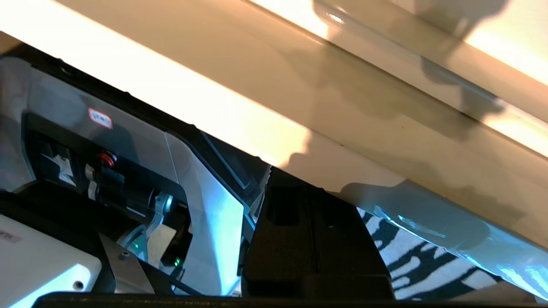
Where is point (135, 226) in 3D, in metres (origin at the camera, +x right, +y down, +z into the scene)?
(-0.212, 0.109, 0.416)

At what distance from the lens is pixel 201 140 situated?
1.140 feet

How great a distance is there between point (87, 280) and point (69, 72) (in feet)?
0.807

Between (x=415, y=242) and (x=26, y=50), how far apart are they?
834 millimetres

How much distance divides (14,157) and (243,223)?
41.1 cm

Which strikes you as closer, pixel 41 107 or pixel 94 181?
pixel 41 107

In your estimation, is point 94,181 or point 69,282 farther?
point 94,181

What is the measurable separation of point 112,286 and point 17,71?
292 mm

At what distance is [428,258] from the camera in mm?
720

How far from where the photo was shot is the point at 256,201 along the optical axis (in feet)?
1.438

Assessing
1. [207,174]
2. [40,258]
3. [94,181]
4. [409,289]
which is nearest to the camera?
[40,258]

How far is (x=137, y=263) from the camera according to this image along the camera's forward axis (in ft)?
1.074

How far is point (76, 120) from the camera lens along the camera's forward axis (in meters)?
0.370

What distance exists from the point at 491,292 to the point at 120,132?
0.961m

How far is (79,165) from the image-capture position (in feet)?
1.600

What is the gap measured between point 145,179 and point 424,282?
802 millimetres

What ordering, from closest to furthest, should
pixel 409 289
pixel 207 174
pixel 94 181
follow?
pixel 207 174
pixel 94 181
pixel 409 289

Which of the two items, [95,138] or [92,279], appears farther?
[95,138]

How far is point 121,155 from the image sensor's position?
38.8 cm

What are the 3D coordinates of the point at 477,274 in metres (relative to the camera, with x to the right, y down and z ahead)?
(0.527, 0.311, 0.711)

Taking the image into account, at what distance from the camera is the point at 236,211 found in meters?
0.418

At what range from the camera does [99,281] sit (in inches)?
11.74

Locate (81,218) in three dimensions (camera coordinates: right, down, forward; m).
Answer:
(-0.260, 0.085, 0.366)
